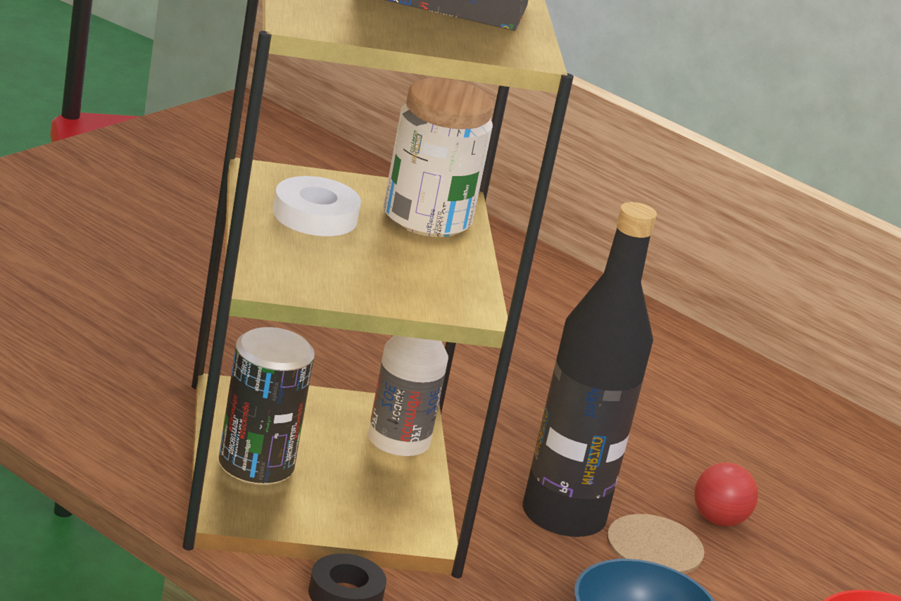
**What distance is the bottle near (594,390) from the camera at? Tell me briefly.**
Relative to the camera, the bottle near (594,390) sits at a depth of 1.85 m.

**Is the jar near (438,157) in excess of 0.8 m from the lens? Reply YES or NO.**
YES

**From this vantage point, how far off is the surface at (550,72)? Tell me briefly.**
Along the camera's viewing axis, the surface at (550,72) is 1.62 m out.

